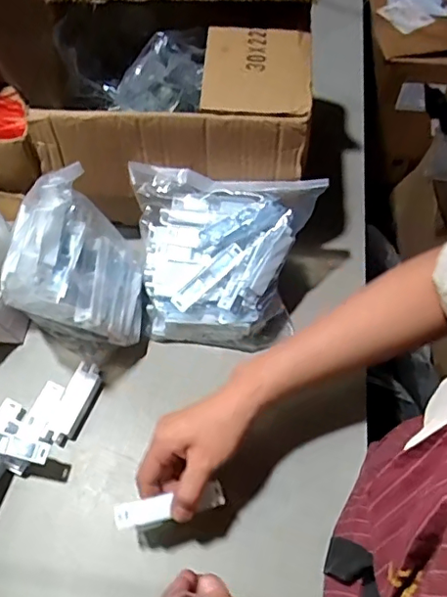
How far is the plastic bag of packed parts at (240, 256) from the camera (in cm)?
62.3
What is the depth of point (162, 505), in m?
0.492
